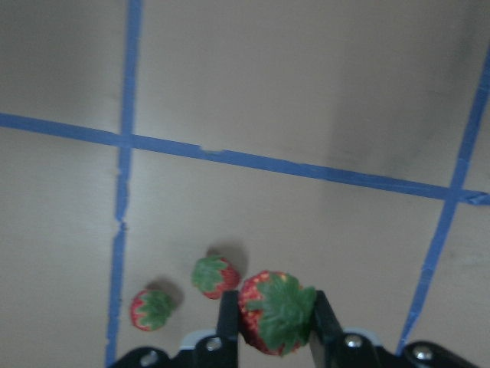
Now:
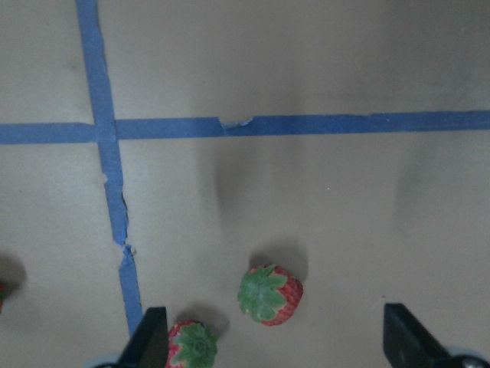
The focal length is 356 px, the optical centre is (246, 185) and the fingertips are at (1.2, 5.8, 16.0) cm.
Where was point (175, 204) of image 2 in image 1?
[162, 199]
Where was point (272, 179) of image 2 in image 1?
[230, 194]
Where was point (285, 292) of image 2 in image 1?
[224, 274]
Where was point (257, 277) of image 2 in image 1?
[207, 260]
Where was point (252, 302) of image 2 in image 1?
[200, 276]
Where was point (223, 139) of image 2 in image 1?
[201, 161]
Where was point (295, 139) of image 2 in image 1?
[248, 170]
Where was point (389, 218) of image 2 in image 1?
[309, 240]
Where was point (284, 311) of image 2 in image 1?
[221, 287]
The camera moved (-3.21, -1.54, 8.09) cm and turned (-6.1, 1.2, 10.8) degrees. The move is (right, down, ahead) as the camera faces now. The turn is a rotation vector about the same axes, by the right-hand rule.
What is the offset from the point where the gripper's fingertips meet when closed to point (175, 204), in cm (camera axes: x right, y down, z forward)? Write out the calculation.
Same point in image 1: (162, 199)
Lens distortion: small
With the camera's turn undone = (162, 199) rotated by (6.1, -1.2, -10.8) degrees = (155, 178)
Disparity in y = 178 - 204 = -26 px
Pixels from centre = 178 - 185 = -7 px
Depth = (focal length × move down - pixels from centre × move ahead) / disparity = (356 × (-1.54) - (-7) × 8.09) / (-26) = (-548.24 - (-56.63)) / (-26) = -491.61 / (-26) = 18.9 cm
Right of the camera = (x - centre x) × depth / focal length = (175 - 246) × 18.9 / 356 = -3.8 cm
Down from the camera = (y - centre y) × depth / focal length = (204 - 185) × 18.9 / 356 = 1.0 cm
Offset = (right, down, depth) - fingertips = (-3.8, 1.0, 18.9) - (1.2, 5.8, 16.0) = (-5.0, -4.8, 2.9) cm
Would the fingertips close on that exact spot? no
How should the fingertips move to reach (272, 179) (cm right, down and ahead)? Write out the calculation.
Same point in image 1: (230, 194)
Lens distortion: small
With the camera's turn undone = (230, 194) rotated by (6.1, -1.2, -10.8) degrees = (221, 160)
Disparity in x = 221 - 272 = -51 px
Pixels from centre = 221 - 246 = -25 px
Depth = (focal length × move right - pixels from centre × move ahead) / disparity = (356 × (-3.21) - (-25) × 8.09) / (-51) = (-1142.76 - (-202.25)) / (-51) = -940.51 / (-51) = 18.4 cm
Right of the camera = (x - centre x) × depth / focal length = (272 - 246) × 18.4 / 356 = 1.3 cm
Down from the camera = (y - centre y) × depth / focal length = (179 - 185) × 18.4 / 356 = -0.3 cm
Offset = (right, down, depth) - fingertips = (1.3, -0.3, 18.4) - (1.2, 5.8, 16.0) = (0.1, -6.1, 2.4) cm
Would the fingertips close on that exact spot? no
